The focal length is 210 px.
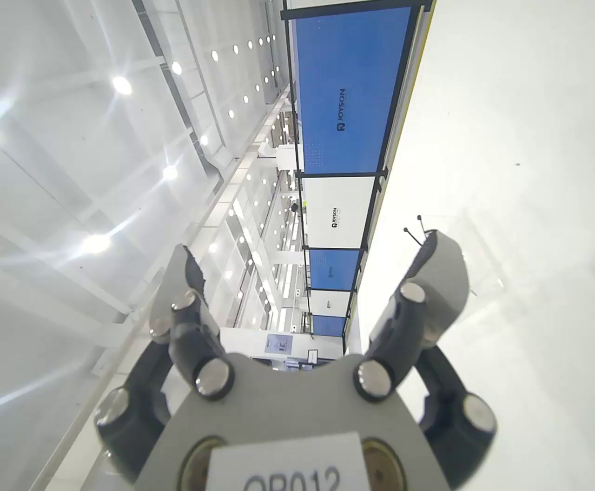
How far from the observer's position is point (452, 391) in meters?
0.07

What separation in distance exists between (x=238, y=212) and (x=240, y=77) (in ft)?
9.83

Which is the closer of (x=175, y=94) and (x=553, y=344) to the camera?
(x=553, y=344)

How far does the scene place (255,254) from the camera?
15.674 ft

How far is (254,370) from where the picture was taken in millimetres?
59

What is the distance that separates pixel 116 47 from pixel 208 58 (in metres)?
1.66

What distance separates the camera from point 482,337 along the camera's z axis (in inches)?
8.06

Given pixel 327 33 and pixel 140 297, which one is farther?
pixel 140 297

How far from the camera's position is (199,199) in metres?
3.68

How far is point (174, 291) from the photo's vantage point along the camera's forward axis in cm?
8.9

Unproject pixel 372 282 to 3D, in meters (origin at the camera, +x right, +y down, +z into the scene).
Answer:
(0.204, 0.176, 0.696)

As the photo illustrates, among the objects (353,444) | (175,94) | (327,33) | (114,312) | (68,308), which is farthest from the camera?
(175,94)

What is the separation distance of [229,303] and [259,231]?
66.03 inches

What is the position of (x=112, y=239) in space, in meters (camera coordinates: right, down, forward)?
(-2.320, 0.111, 2.406)

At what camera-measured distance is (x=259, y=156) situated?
4.75m

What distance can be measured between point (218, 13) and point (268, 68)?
1.95m

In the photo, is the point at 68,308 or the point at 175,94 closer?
the point at 68,308

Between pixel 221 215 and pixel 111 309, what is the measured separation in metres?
1.89

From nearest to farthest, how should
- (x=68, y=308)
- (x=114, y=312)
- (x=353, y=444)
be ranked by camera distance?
1. (x=353, y=444)
2. (x=68, y=308)
3. (x=114, y=312)

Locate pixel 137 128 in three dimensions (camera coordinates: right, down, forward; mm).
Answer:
(-2196, -1284, 2605)

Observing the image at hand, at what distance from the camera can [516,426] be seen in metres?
0.16

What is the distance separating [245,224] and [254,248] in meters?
0.62

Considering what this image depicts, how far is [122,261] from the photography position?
2.53 meters
